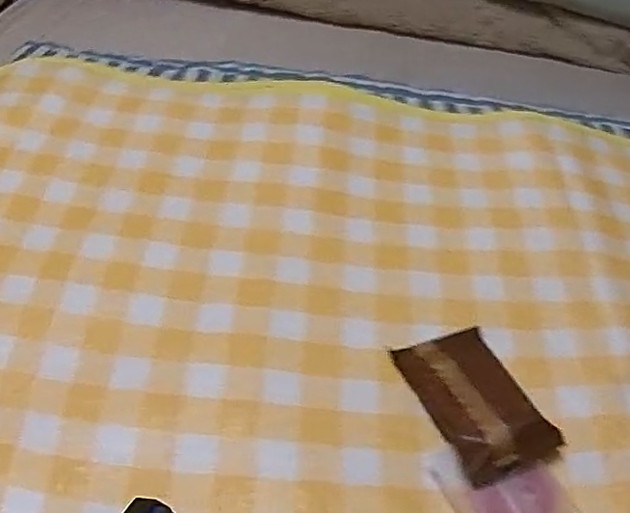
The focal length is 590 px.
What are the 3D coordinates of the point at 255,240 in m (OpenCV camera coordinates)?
(-0.036, -0.010, 0.367)

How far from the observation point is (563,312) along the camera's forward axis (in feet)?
1.150

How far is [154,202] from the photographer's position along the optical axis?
0.373 meters

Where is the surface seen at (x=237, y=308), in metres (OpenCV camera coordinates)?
(-0.043, 0.027, 0.333)

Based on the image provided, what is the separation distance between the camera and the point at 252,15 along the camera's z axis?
23.76 inches

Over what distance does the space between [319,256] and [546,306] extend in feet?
0.462

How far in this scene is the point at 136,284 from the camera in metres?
0.332

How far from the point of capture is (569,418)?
11.84 inches

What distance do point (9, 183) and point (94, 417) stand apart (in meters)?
0.170

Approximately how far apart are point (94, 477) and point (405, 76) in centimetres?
44.3

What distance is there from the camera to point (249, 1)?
60.7cm

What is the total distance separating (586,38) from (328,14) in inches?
11.28

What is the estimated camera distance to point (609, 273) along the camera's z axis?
0.374 meters

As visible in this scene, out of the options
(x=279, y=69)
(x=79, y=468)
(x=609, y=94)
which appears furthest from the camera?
(x=609, y=94)

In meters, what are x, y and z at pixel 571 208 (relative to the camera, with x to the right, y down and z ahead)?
(0.181, -0.038, 0.412)

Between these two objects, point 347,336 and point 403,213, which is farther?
point 403,213

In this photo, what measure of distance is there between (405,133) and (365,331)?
183 mm

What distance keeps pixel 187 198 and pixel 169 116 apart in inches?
3.29

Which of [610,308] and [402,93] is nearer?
[610,308]

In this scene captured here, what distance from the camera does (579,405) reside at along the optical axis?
307mm

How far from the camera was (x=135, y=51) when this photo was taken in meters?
0.525

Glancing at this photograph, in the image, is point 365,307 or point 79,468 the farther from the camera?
point 365,307

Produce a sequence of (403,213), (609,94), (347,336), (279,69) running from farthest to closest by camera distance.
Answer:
(609,94) → (279,69) → (403,213) → (347,336)
